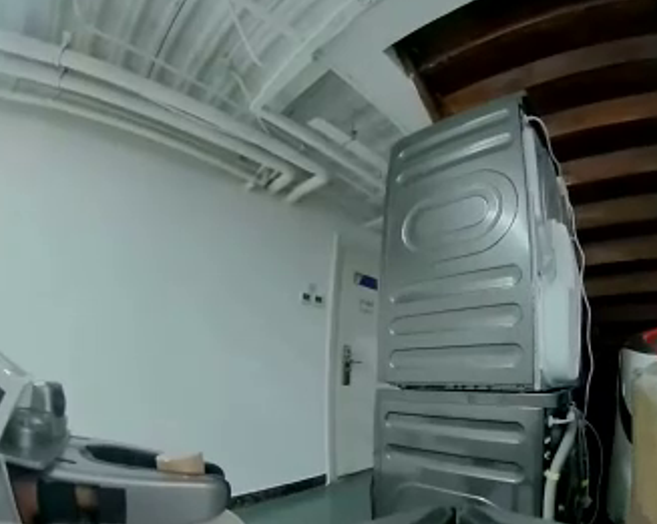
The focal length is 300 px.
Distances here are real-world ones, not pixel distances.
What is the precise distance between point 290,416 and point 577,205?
2406mm

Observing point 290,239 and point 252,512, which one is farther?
point 290,239

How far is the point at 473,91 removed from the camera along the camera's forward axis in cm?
146.9

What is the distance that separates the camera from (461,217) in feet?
2.52

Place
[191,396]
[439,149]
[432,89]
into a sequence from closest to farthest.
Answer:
[439,149], [432,89], [191,396]

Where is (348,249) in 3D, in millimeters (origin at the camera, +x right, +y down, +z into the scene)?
(176, -110, 2867)

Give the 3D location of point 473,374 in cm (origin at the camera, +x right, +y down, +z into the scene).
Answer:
(31.8, 24.9, 60.2)

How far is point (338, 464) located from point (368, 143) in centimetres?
254.5

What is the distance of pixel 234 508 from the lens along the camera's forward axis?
1686 millimetres

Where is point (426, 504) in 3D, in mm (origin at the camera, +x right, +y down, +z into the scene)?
(203, 610, 584)

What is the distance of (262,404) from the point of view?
2060 millimetres

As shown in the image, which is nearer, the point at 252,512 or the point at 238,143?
the point at 252,512

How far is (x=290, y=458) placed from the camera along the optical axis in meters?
2.02

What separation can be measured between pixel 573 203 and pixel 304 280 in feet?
6.51

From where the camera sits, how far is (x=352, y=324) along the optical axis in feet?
8.77

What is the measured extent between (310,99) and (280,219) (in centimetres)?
89.1

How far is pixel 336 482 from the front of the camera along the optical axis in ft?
6.86

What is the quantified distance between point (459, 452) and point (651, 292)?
1882mm

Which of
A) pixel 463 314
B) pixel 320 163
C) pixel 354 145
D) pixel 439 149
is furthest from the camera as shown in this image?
pixel 320 163

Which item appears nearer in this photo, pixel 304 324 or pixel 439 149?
pixel 439 149

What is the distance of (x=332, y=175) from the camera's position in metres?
2.33

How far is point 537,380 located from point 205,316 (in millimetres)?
1986

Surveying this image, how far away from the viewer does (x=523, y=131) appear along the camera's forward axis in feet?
2.35
